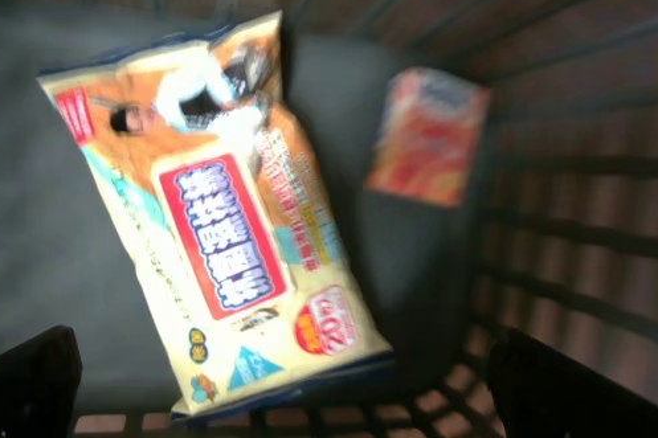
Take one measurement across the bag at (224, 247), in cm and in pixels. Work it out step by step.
Real size ≈ 19.8 cm
Opposite edges: (159, 47), (273, 394)
Size in the image = √((273 − 159)² + (394 − 47)²) = 365 px
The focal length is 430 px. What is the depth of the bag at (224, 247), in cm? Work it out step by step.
Depth = focal length × real size / size in the image = 430 × 19.8 / 365 = 23.3 cm
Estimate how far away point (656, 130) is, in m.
0.181
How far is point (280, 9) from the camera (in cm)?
21.0
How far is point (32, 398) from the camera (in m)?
0.077
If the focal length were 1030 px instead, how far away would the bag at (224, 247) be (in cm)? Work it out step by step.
Depth = focal length × real size / size in the image = 1030 × 19.8 / 365 = 55.9 cm
